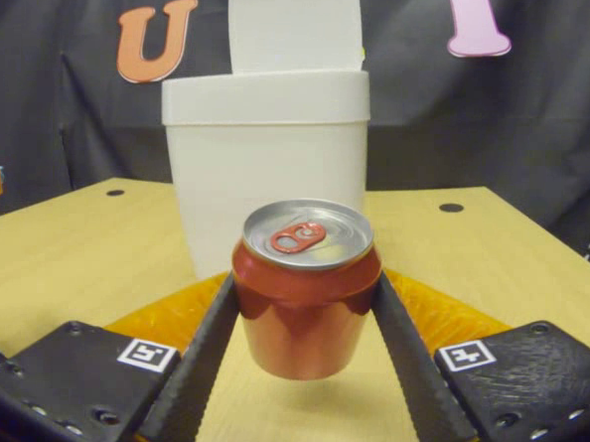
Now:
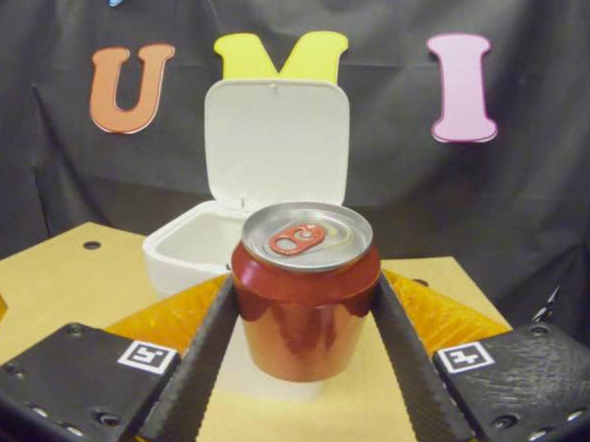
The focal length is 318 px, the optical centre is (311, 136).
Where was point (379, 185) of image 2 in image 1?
[402, 102]
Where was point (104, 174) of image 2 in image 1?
[131, 124]
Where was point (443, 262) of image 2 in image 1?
[477, 192]
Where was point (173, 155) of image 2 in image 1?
hidden
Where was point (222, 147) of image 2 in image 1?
[245, 31]
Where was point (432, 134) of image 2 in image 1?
[448, 50]
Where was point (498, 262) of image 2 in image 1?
[534, 191]
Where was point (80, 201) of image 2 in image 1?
[104, 152]
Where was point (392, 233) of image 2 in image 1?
[421, 156]
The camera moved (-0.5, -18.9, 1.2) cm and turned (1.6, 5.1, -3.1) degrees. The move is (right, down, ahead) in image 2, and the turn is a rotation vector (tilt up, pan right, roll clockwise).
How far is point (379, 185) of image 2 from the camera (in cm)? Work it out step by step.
Same point in image 1: (402, 102)
Lens distortion: too large to triangulate
Estimated depth ≈ 76.5 cm
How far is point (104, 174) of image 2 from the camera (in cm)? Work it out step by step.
Same point in image 1: (131, 124)
Lens distortion: too large to triangulate
Estimated depth ≈ 84.1 cm
